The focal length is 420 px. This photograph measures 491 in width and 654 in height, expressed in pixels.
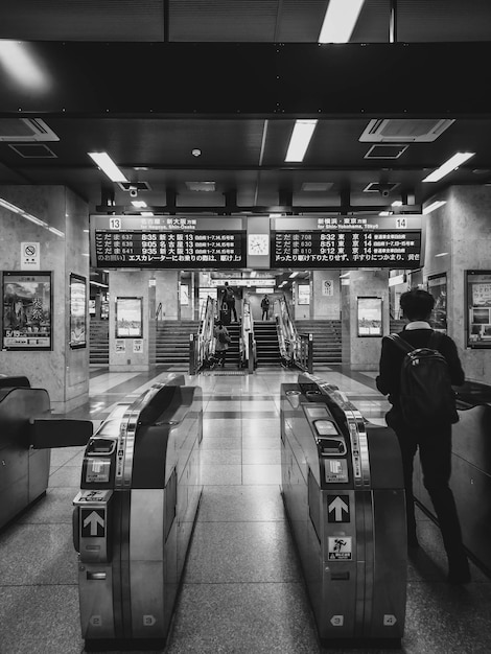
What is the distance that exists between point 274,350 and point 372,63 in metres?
13.6

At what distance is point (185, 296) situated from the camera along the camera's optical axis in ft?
92.1

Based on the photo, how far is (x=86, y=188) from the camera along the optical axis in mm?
7352

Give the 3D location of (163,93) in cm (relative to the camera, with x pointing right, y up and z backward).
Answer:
(-49, 139, -253)

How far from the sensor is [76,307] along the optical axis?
7.57m

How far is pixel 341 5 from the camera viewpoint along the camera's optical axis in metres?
3.37

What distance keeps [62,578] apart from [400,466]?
2.12m

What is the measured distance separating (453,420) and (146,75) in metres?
2.71

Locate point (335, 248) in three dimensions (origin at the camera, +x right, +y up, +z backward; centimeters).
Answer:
(143, 124, -670)

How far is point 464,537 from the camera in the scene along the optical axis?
2.92 metres

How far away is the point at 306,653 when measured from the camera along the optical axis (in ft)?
6.42

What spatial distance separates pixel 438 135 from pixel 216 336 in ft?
34.9

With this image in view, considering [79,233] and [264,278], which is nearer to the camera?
[79,233]

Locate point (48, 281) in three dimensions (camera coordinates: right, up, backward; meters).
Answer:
(-3.25, 0.75, -7.02)

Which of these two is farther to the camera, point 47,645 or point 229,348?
point 229,348

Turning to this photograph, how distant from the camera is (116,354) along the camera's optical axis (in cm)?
1359

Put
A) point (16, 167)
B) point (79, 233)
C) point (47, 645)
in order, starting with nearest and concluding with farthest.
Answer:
point (47, 645) < point (16, 167) < point (79, 233)

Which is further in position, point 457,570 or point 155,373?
point 155,373

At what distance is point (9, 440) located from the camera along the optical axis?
10.9 ft

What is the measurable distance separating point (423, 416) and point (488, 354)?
5.18m

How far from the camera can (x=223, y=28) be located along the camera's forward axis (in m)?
3.84

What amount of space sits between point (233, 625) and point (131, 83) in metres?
3.03

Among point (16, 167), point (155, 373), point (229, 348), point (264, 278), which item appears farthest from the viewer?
point (264, 278)
